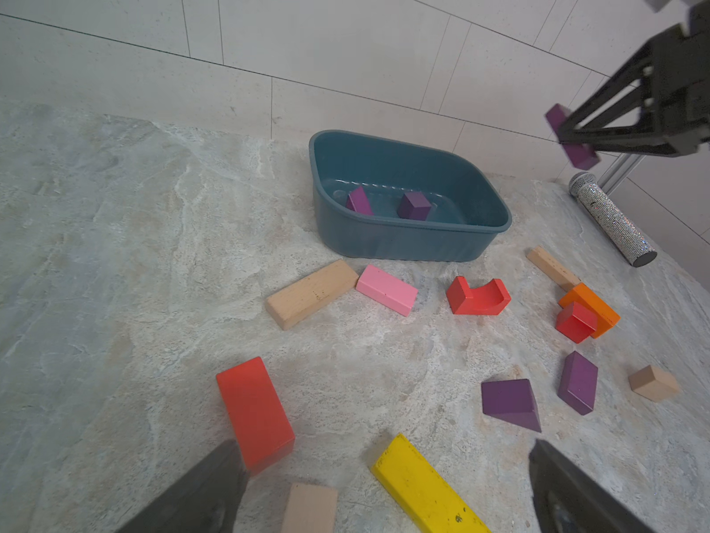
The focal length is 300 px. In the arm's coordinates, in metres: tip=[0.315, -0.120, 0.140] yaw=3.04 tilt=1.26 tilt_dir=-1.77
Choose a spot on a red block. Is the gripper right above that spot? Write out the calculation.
Red block: at (255, 409)
Spot straight below the gripper: (333, 509)
Error right in the picture ≈ -0.058 m
Error up in the picture ≈ 0.047 m
Picture right, in the arm's axes = (cos(yaw), sin(yaw)) = (cos(3.04), sin(3.04)) = (-0.995, 0.101)
Picture up, in the arm's axes = (-sin(yaw), cos(yaw)) = (-0.101, -0.995)
Move = error right × picture right + error up × picture up = -0.058 × (-0.995, 0.101) + 0.047 × (-0.101, -0.995) = (0.053, -0.053) m
Goal = tip + move = (0.315, -0.120) + (0.053, -0.053) = (0.368, -0.173) m
Distance to move = √(0.053² + (-0.053)²) = 0.075 m
Lined up (within 0.02 m)? 0.075 ≥ 0.02, so no
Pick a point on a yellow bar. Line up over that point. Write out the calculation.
Yellow bar: at (435, 507)
Spot straight below the gripper: (333, 509)
Error right in the picture ≈ 0.069 m
Error up in the picture ≈ 0.004 m
Picture right, in the arm's axes = (cos(yaw), sin(yaw)) = (cos(3.04), sin(3.04)) = (-0.995, 0.101)
Picture up, in the arm's axes = (-sin(yaw), cos(yaw)) = (-0.101, -0.995)
Move = error right × picture right + error up × picture up = 0.069 × (-0.995, 0.101) + 0.004 × (-0.101, -0.995) = (-0.069, 0.003) m
Goal = tip + move = (0.315, -0.120) + (-0.069, 0.003) = (0.246, -0.117) m
Distance to move = √((-0.069)² + 0.003²) = 0.069 m
Lined up already (within 0.02 m)? 0.069 ≥ 0.02, so no
